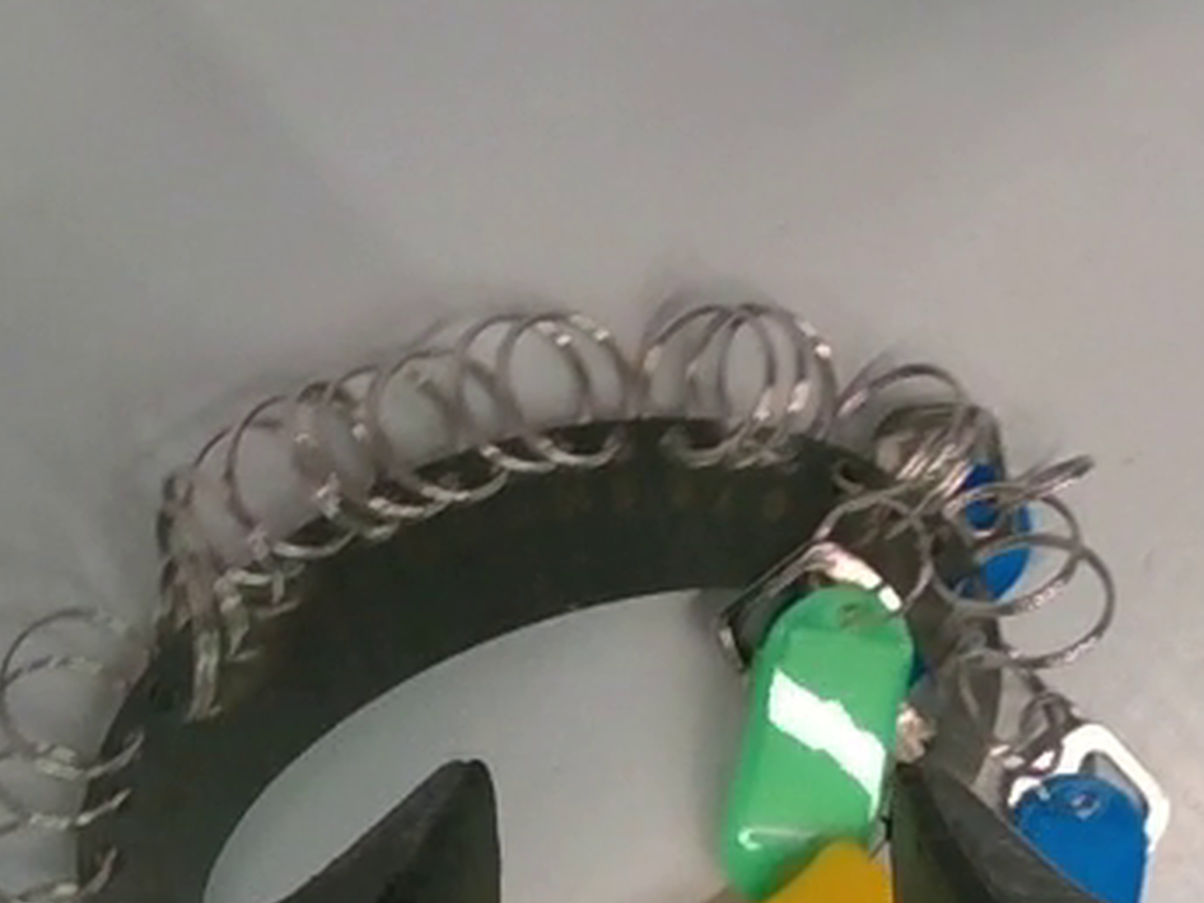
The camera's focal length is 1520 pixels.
### What's the real length of the green-tagged key near 838,649, longest dimension in cm?
It's 4.1 cm long.

### How broad is the green-tagged key near 838,649 in cm?
Something like 2.2 cm.

### Measure the straight-line distance from the blue-tagged key near 1076,813 to the green-tagged key near 838,649. [cm]
Just about 4.6 cm.

### Find the distance between the green-tagged key near 838,649 and the camera. [cm]
21.4 cm or so.

